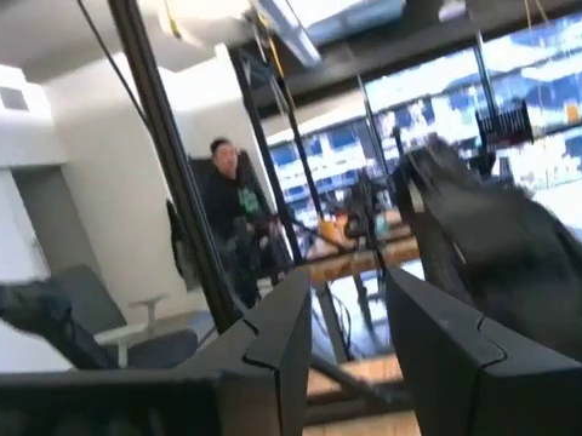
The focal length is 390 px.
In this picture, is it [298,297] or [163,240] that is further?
[163,240]

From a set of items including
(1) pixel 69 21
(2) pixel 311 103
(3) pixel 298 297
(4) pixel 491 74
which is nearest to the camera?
(3) pixel 298 297

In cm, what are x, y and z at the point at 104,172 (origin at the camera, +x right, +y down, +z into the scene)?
(-201.7, -49.6, 443.4)

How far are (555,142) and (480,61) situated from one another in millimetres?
1165

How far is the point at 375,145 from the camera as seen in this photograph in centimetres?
452.7

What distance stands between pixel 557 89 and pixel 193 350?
421.2 centimetres

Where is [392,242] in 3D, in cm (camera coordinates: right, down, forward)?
(44.4, 10.8, 169.8)

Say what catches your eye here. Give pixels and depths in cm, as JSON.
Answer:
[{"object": "table", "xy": [400, 251], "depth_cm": 163.9}]

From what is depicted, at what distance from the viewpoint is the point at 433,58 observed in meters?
4.192

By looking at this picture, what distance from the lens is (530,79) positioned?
154.17 inches

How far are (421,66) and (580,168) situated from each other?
6.560ft

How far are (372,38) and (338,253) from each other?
11.140 ft

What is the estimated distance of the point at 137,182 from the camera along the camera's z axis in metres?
4.355

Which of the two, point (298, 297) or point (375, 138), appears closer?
point (298, 297)

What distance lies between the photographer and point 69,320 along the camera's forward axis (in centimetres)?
73.1

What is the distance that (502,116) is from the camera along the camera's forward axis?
3908 millimetres

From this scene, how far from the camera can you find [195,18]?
3.813 metres

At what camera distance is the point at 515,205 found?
0.244 m
